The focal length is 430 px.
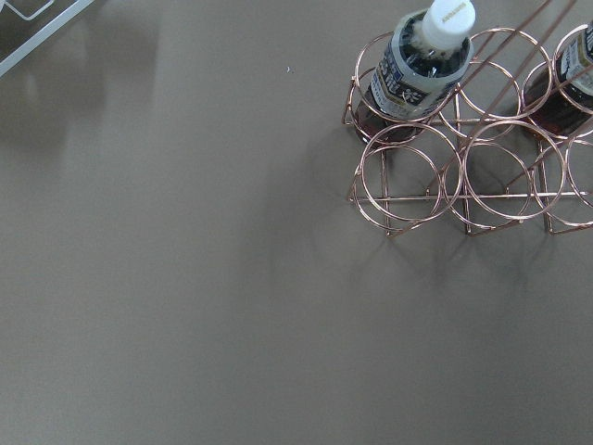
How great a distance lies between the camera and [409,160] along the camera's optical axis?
48.3 centimetres

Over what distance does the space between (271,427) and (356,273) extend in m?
0.180

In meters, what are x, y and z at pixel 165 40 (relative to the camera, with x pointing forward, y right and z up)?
(0.509, -0.155, 0.218)

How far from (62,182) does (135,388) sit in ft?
0.791

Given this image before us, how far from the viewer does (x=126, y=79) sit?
1.647 ft

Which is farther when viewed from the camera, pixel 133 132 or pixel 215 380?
pixel 133 132

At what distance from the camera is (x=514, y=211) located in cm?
47.1

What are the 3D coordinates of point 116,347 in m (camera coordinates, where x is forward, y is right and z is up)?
(0.454, -0.190, -0.129)

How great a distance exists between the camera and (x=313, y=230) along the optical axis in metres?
0.471

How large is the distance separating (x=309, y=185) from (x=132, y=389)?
28.5 cm

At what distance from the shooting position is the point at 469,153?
1.581ft

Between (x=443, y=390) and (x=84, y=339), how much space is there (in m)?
0.378

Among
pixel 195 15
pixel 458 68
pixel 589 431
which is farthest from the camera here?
pixel 195 15

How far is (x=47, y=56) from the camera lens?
50.8 cm

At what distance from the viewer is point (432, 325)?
0.453m

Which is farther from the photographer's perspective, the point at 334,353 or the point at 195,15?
the point at 195,15

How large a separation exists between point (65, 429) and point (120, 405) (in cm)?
6.2

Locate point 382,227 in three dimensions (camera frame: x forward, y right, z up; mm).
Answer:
(469, 93, -3)

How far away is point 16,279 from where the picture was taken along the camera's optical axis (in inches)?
18.37

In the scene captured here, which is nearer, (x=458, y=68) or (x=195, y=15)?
(x=458, y=68)

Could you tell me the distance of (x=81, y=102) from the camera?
498 mm

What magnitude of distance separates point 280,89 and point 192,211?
0.173m

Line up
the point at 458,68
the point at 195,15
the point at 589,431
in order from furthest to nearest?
the point at 195,15
the point at 589,431
the point at 458,68
